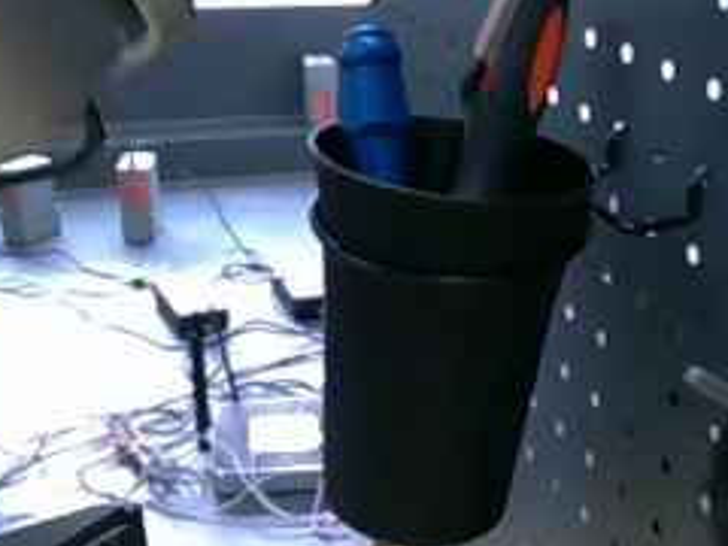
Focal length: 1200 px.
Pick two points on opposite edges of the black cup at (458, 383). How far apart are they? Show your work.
Physical size: about 12.3 cm
Edge pixels: (449, 121), (464, 539)
Apparent size = sqrt((464 - 449)^2 + (539 - 121)^2) = 418 px
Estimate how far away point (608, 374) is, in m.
0.394
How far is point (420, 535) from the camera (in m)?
0.360
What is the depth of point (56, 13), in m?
0.200
